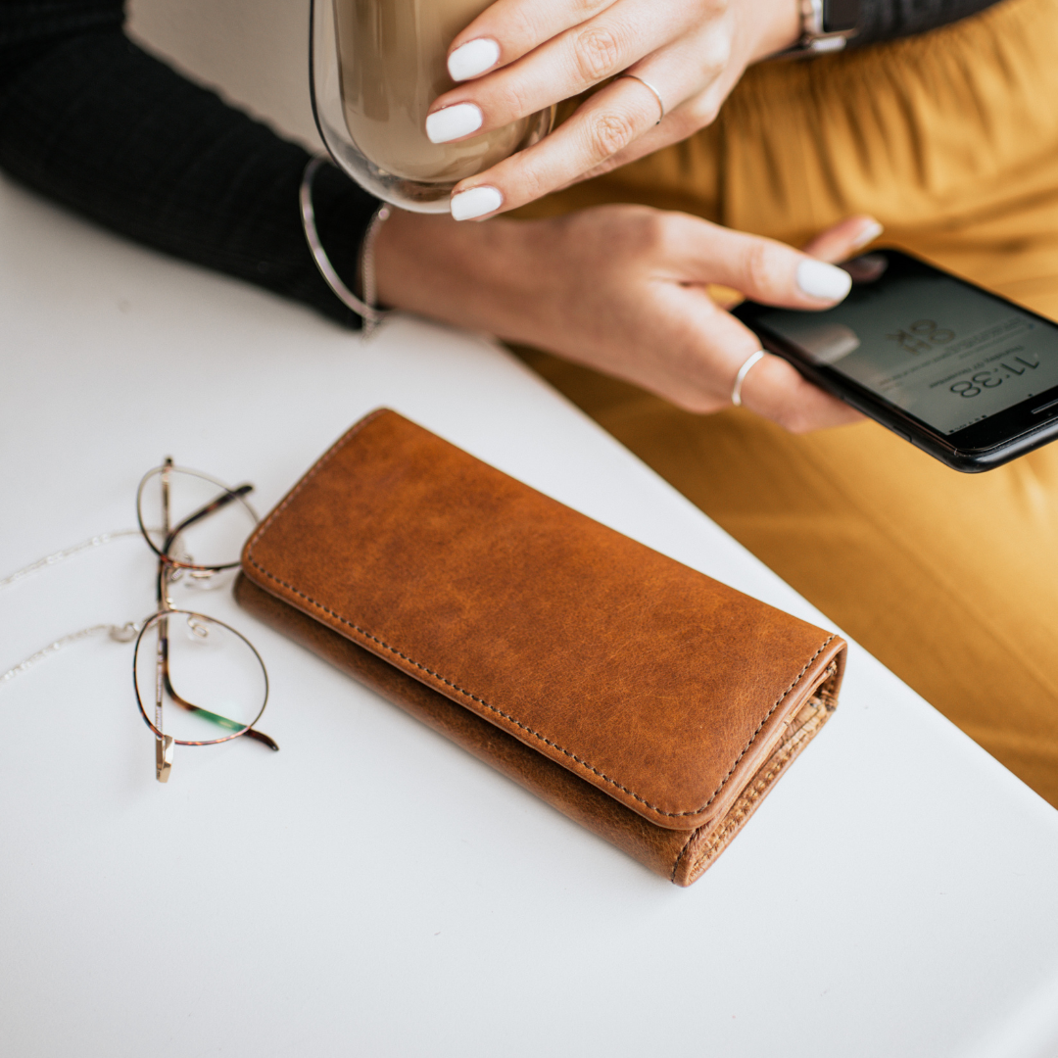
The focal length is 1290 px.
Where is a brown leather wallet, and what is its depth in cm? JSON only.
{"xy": [545, 643], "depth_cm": 35.9}
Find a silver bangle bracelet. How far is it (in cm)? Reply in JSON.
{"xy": [326, 264], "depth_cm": 49.6}
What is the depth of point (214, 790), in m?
0.364
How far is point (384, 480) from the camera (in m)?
0.399
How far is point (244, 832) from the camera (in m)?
0.356
